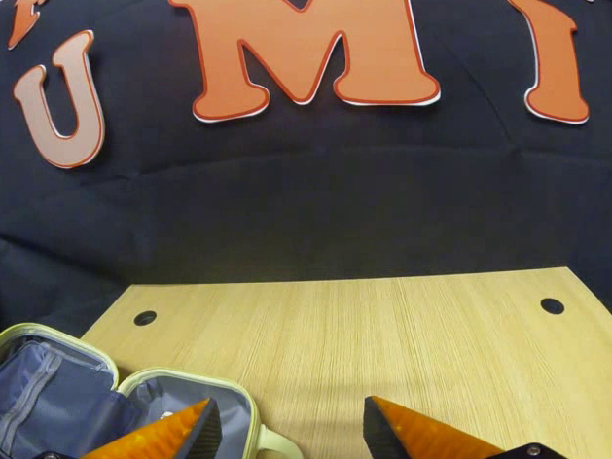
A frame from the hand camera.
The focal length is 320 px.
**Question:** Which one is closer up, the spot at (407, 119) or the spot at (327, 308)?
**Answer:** the spot at (407, 119)

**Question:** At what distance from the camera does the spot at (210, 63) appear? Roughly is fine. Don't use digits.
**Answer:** thirty-nine centimetres

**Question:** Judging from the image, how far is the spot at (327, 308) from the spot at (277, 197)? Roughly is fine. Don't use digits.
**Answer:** twenty-four centimetres

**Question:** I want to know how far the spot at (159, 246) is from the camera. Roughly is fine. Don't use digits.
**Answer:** fifty-nine centimetres

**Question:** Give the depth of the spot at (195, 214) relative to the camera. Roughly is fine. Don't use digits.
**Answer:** fifty-five centimetres

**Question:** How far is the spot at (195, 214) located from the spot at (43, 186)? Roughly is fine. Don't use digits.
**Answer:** thirty-eight centimetres

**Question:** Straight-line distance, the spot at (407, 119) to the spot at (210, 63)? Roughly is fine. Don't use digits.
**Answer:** thirty centimetres

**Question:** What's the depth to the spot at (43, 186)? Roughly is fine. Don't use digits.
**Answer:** fifty centimetres

